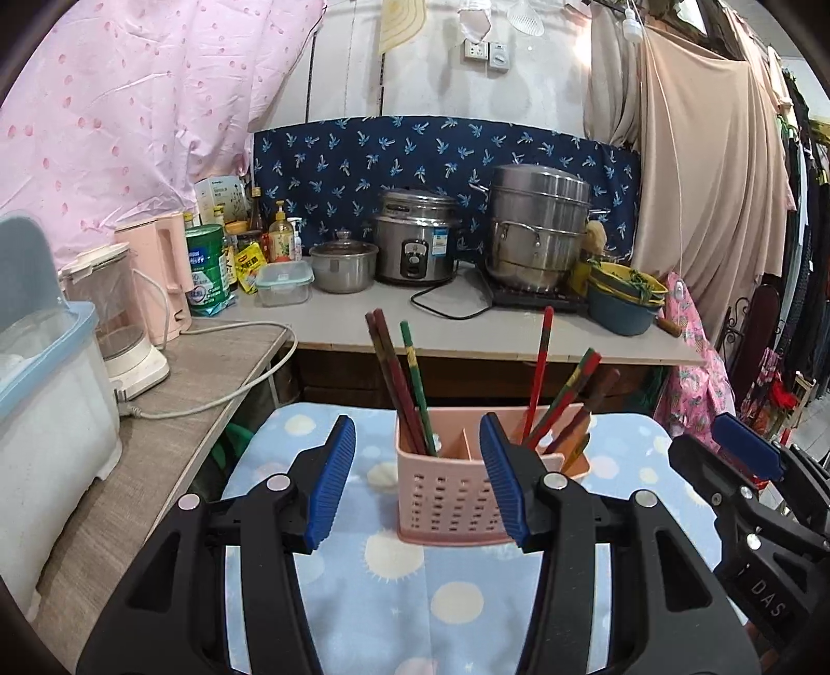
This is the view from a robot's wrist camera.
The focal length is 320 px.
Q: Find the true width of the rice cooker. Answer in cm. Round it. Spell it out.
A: twenty-three centimetres
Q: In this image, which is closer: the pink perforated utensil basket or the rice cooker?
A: the pink perforated utensil basket
